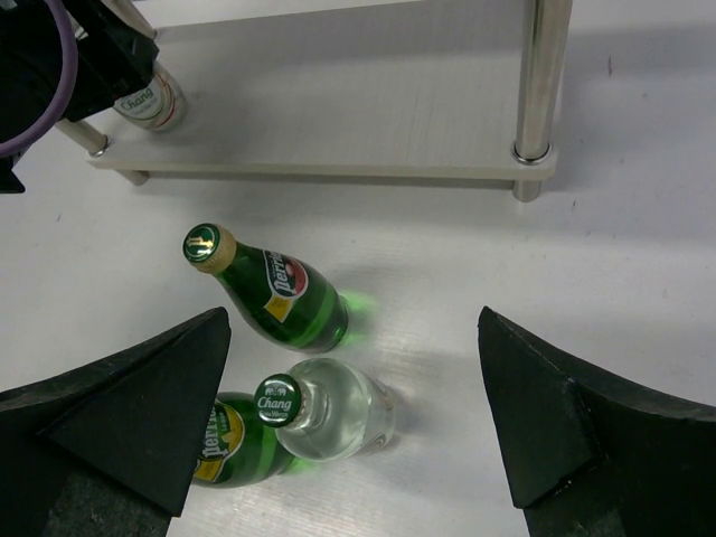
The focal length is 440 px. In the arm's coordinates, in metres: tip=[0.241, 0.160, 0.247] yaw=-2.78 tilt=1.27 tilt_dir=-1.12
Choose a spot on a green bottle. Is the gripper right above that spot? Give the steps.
Green bottle: at (280, 293)
Going straight down, the gripper lands at: (447, 394)
Gap right in the image ≈ -0.093 m
Gap up in the image ≈ 0.056 m
Image right, in the arm's axes = (cos(yaw), sin(yaw)) = (cos(-2.78), sin(-2.78)) = (-0.935, -0.354)
Image up, in the arm's axes = (-sin(yaw), cos(yaw)) = (0.354, -0.935)
Move = gap right · image right + gap up · image up = -0.093 · (-0.935, -0.354) + 0.056 · (0.354, -0.935) = (0.107, -0.019) m
Goal = tip + move = (0.241, 0.160) + (0.107, -0.019) = (0.348, 0.141) m
Length of the move = √(0.107² + (-0.019)²) = 0.109 m
Lined up (within 0.02 m)? 0.109 ≥ 0.02, so no
